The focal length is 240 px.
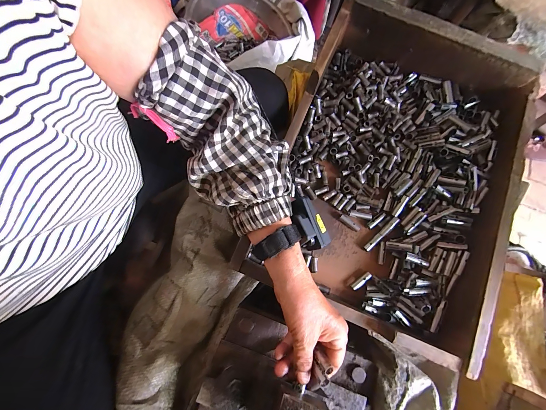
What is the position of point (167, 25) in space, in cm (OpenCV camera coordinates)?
(-8.8, -15.1, 20.1)

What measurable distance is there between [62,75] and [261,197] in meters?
0.19

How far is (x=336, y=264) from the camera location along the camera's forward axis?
0.39m

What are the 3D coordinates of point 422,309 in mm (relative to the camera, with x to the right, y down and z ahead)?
(207, 144, 330)

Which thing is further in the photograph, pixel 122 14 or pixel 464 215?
pixel 464 215

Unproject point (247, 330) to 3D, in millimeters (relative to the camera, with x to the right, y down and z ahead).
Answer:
(-35, 173, 330)

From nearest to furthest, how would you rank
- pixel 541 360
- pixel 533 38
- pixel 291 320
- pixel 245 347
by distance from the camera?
pixel 291 320 < pixel 245 347 < pixel 541 360 < pixel 533 38

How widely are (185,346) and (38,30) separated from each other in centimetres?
36.9

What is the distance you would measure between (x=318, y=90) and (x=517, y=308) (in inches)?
20.23

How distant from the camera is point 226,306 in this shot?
367 mm

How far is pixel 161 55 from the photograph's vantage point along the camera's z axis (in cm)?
20.0

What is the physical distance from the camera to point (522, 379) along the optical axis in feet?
1.27

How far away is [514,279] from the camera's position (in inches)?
16.81

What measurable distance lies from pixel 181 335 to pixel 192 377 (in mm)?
69

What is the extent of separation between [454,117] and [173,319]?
54.3 cm

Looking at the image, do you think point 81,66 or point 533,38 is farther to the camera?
point 533,38

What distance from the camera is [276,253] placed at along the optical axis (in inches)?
10.55

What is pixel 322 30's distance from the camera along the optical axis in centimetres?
85.2

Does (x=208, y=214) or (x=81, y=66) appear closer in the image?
(x=81, y=66)

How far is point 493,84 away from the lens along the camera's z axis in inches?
15.58

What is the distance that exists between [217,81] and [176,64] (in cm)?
3.8

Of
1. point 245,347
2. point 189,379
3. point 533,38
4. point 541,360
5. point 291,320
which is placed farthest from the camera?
point 533,38

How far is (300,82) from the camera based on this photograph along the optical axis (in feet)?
1.49
